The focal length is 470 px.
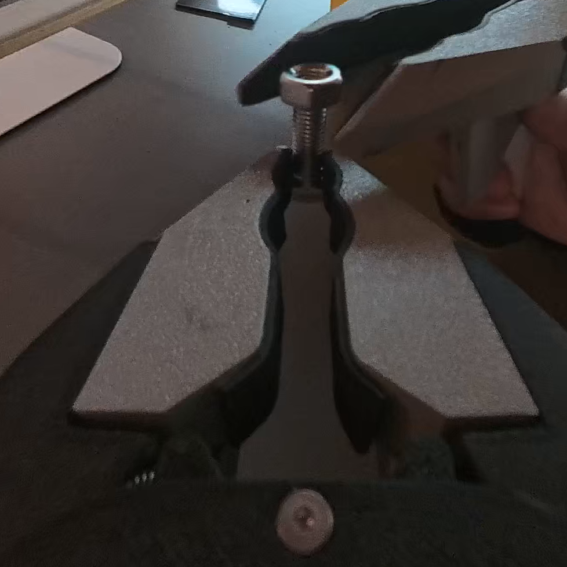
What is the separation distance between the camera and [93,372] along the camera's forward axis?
7.5cm

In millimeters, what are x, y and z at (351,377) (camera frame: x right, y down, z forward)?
(11, 13, 74)

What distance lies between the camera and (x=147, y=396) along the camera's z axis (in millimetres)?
71

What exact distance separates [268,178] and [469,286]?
0.054 meters

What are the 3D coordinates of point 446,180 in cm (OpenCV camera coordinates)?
(7.8, -5.0, 21.2)

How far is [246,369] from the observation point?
7.4 cm

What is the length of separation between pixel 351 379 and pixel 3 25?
0.689 feet

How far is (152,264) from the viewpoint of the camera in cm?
9.2

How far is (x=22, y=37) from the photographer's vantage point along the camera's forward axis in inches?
7.91

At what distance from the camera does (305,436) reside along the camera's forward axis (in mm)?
197

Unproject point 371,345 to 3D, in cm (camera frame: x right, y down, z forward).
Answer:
(1.4, 0.9, 7.6)

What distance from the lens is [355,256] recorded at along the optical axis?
0.091 meters

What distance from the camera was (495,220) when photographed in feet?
0.680

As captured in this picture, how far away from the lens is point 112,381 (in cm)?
7.4
